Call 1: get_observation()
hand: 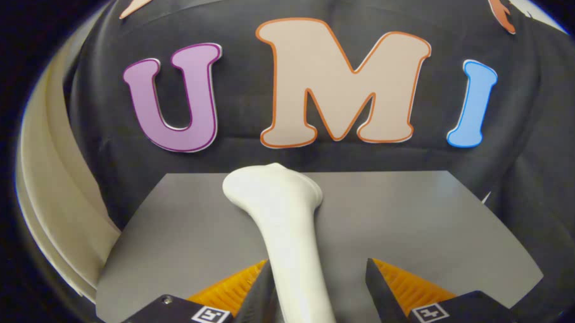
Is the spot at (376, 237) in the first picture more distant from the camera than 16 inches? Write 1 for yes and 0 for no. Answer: 0
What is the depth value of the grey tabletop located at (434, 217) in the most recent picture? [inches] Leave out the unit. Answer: 8.4
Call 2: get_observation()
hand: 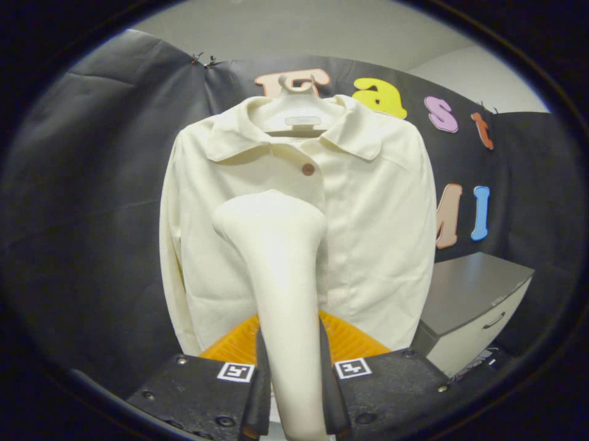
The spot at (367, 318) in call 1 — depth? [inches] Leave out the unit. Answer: 4.2
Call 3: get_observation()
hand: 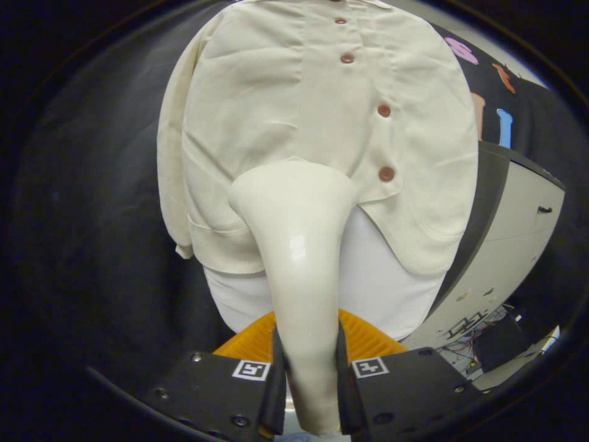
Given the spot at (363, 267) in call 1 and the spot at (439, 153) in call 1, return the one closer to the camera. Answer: spot at (363, 267) in call 1
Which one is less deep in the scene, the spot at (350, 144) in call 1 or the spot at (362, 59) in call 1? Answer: spot at (362, 59) in call 1
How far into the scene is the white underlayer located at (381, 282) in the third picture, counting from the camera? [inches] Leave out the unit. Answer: 8.9
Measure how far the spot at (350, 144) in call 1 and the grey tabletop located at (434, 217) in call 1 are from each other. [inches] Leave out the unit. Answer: 11.1
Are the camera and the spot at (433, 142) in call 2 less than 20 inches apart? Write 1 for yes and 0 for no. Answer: 0
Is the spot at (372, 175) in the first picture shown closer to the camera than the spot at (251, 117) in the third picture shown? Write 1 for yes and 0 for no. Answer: 0
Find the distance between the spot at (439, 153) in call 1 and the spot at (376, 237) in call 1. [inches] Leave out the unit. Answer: 17.0
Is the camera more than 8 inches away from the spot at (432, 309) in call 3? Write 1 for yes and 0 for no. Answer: 1
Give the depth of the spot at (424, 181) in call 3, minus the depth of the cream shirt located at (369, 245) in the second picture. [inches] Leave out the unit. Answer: -2.2
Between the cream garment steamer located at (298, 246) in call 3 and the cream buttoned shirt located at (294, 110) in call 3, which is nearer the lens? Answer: cream garment steamer
